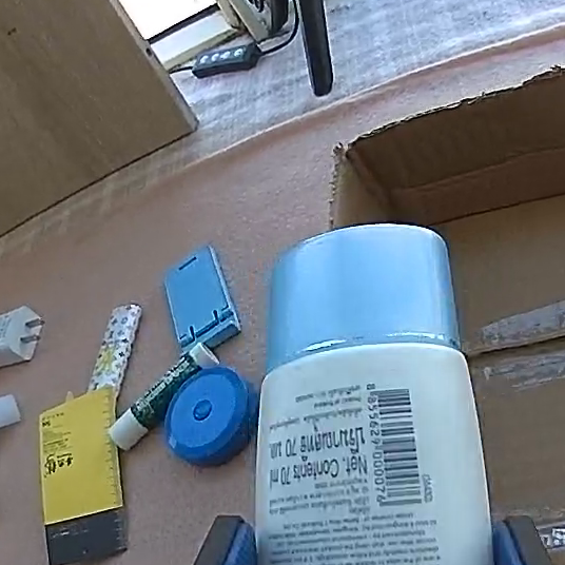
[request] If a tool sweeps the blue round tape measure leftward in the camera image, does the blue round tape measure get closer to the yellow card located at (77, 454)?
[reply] Yes
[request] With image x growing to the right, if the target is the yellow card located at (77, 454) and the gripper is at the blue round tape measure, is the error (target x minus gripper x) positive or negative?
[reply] Negative
